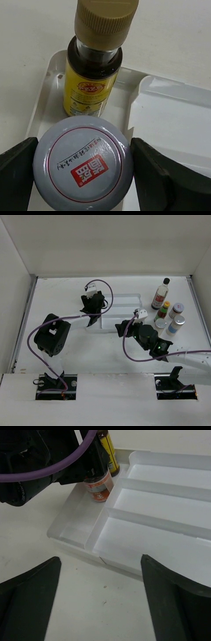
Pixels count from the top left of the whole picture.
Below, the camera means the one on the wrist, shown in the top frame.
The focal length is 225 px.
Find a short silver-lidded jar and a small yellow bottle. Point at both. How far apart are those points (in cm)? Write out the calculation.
Short silver-lidded jar: at (82, 160), depth ≈ 13.1 cm
Small yellow bottle: at (94, 63), depth ≈ 13.8 cm
Difference in the image plane ≈ 5.8 cm
Depth difference = 13.8 - 13.1 = 0.7 cm
Distance = sqrt(difference in the image plane^2 + depth difference^2) = sqrt(5.8^2 + 0.7^2) = 5.8 cm
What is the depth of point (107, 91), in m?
0.171
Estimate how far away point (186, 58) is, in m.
0.282
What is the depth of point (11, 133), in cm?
23.1
